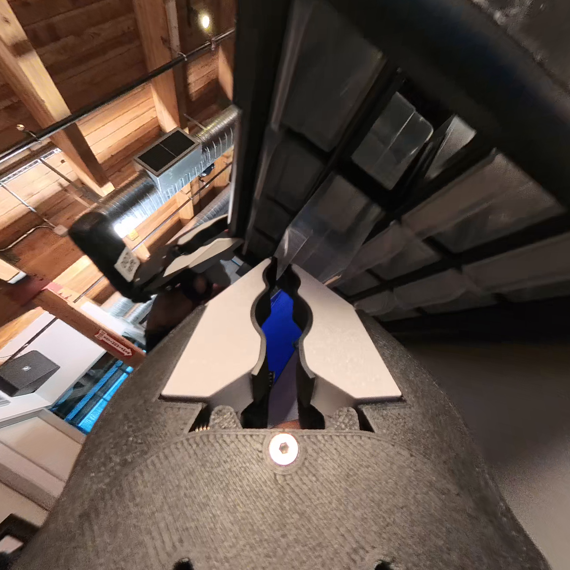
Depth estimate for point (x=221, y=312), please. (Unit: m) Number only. 0.093
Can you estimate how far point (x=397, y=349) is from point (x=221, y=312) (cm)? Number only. 6.4
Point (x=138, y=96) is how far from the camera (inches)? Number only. 107.8
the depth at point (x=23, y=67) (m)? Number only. 1.513
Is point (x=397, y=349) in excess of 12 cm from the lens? Nope
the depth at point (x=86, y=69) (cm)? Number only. 214.6
